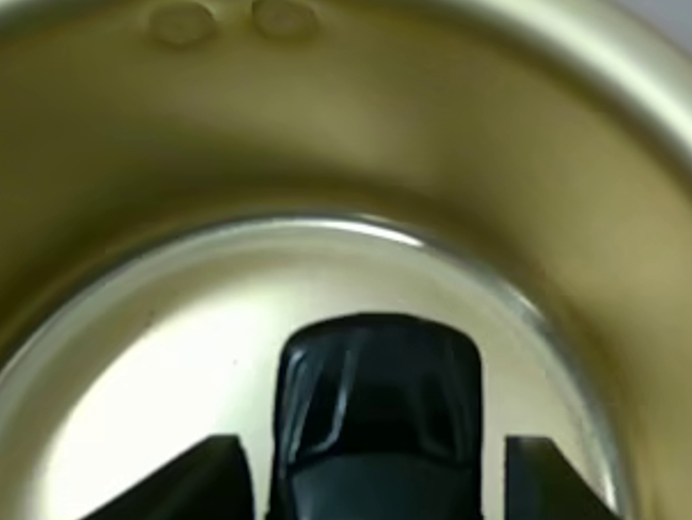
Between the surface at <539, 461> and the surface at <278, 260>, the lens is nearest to the surface at <539, 461>.
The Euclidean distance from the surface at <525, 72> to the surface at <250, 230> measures 7.3 cm.
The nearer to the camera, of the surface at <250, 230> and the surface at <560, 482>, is the surface at <560, 482>.
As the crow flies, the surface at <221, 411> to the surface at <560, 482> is 7.9 cm.
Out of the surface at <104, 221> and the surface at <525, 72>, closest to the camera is the surface at <525, 72>.
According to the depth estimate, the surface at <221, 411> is 16.3 cm from the camera.
